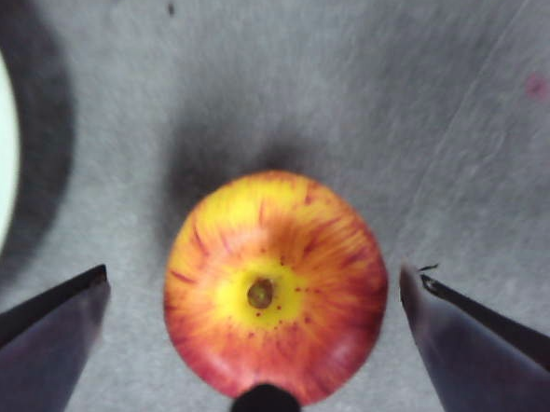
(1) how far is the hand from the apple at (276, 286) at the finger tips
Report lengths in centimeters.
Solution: ~1.5 cm
